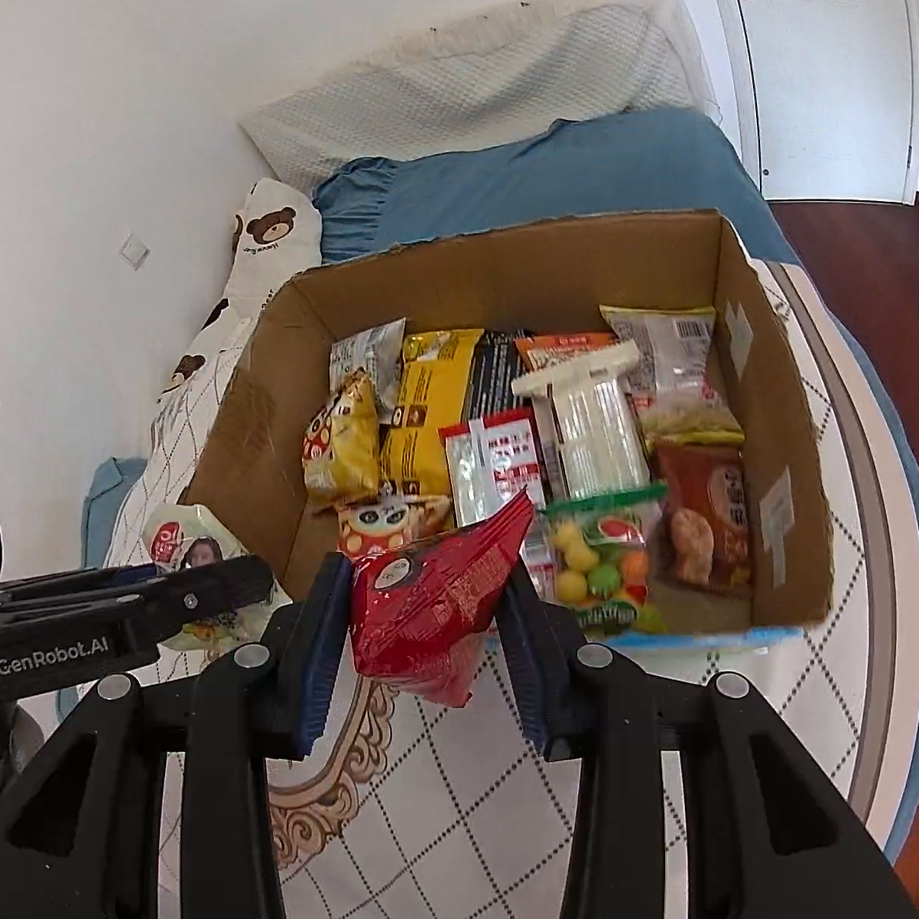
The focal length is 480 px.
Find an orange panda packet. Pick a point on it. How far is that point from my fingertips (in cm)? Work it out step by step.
Where the fingertips would meet: at (428, 574), depth ≈ 12.9 cm
Orange panda packet: at (388, 524), depth ≈ 27.3 cm
Forward = object depth − fingertip depth = 27.3 − 12.9 = 14.4 cm
Right of the fingertips ≈ -2.2 cm
Down from the fingertips ≈ 1.0 cm
Total distance = √(forward² + right² + down²) = √(14.4² + (-2.2)² + 1.0²) = 14.6 cm
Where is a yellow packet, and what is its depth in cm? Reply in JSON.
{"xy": [430, 389], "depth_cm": 32.2}
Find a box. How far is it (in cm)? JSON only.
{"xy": [545, 275], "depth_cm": 30.4}
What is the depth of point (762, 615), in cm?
18.5
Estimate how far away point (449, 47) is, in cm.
101.1
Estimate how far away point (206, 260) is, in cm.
128.5
